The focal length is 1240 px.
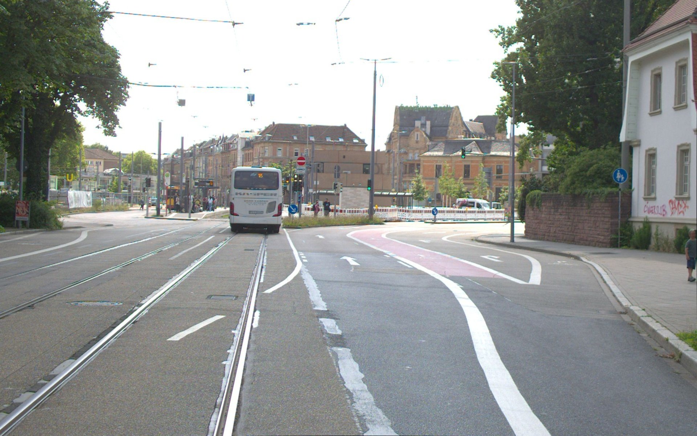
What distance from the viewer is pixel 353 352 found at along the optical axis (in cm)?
1306

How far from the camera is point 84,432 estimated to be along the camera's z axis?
809 centimetres

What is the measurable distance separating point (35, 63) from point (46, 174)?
14.8m

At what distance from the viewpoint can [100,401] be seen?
9466 mm

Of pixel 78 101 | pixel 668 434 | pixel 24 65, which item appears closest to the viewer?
pixel 668 434

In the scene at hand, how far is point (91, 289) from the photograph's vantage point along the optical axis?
19.6 m

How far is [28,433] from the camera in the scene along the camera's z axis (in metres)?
8.16

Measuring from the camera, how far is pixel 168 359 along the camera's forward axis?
11887 mm

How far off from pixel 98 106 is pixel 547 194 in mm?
23881

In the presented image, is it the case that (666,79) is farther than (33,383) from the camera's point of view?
Yes

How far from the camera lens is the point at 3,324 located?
14.4 metres

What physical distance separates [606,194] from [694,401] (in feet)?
140

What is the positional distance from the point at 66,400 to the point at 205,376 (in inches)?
63.9

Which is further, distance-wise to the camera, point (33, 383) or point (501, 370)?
point (501, 370)

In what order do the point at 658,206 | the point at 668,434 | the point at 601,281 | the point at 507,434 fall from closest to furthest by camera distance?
1. the point at 507,434
2. the point at 668,434
3. the point at 601,281
4. the point at 658,206

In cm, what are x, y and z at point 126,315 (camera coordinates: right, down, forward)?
(-280, 128, 1581)

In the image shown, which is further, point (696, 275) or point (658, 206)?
point (658, 206)

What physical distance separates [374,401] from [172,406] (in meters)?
1.58

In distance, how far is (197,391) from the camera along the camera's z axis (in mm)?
10063

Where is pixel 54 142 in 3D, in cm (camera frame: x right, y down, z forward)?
(-1421, -346, 6068)

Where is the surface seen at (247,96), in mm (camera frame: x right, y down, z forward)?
(-4060, -4783, 51011)

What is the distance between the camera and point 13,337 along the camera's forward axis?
13.2m

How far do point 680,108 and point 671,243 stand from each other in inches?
196
